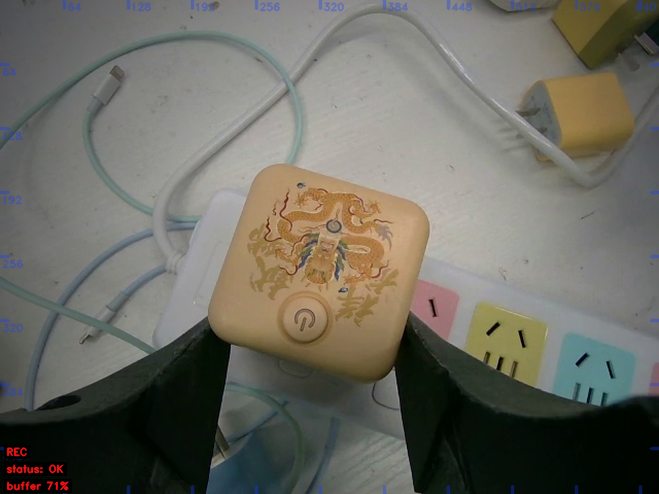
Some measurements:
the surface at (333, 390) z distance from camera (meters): 0.163
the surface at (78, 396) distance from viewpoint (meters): 0.076
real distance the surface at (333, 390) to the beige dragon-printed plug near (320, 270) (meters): 0.072
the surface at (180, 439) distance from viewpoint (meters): 0.094
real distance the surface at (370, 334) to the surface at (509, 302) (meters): 0.094
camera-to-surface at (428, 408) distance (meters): 0.100
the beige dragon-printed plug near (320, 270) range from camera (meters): 0.112
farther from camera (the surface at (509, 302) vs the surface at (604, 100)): surface at (604, 100)
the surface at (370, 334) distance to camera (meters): 0.110
